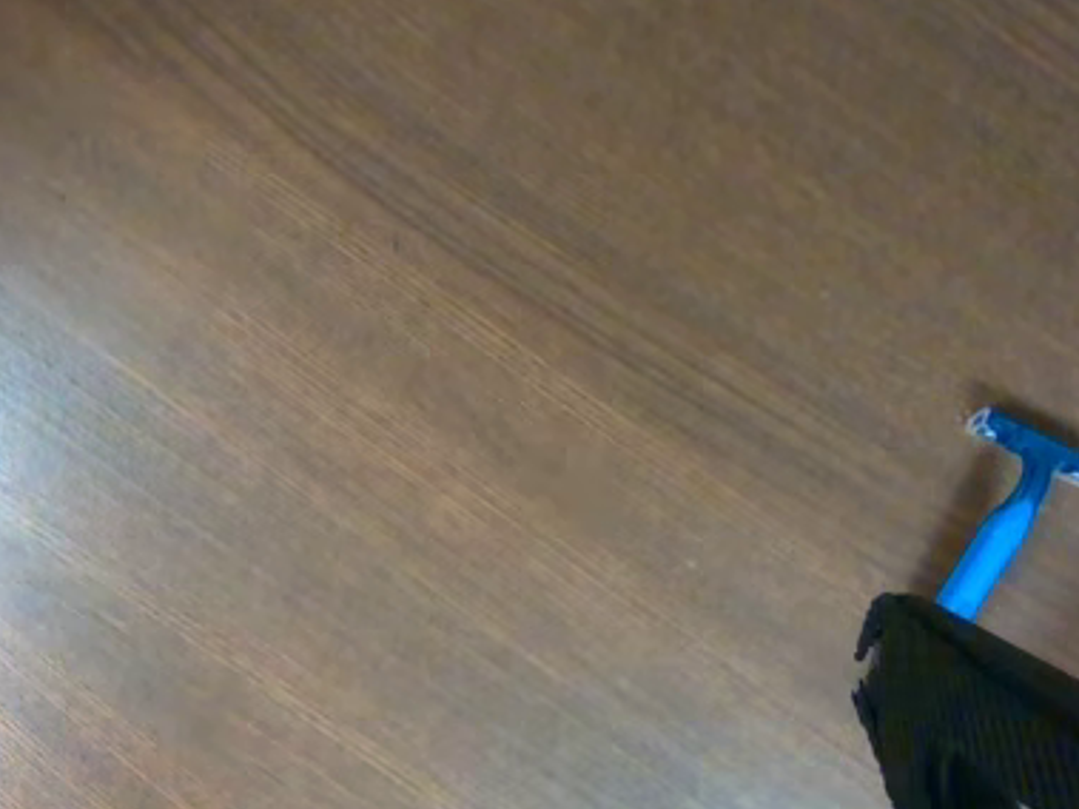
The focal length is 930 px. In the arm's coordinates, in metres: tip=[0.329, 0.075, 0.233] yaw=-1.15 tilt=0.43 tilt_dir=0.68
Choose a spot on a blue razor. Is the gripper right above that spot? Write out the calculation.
Blue razor: at (1051, 460)
Spot straight below the gripper: (509, 391)
Offset right in the image ≈ 0.183 m
Offset up in the image ≈ -0.017 m
Image right, in the arm's axes = (cos(yaw), sin(yaw)) = (cos(-1.15), sin(-1.15)) = (0.408, -0.913)
Image up, in the arm's axes = (-sin(yaw), cos(yaw)) = (0.913, 0.408)
Move = offset right × image right + offset up × image up = 0.183 × (0.408, -0.913) + (-0.017) × (0.913, 0.408) = (0.059, -0.174) m
New position = tip + move = (0.329, 0.075) + (0.059, -0.174) = (0.388, -0.099) m
Length of the move = √(0.059² + (-0.174)²) = 0.184 m
Lined up (within 0.02 m)? 0.184 ≥ 0.02, so no
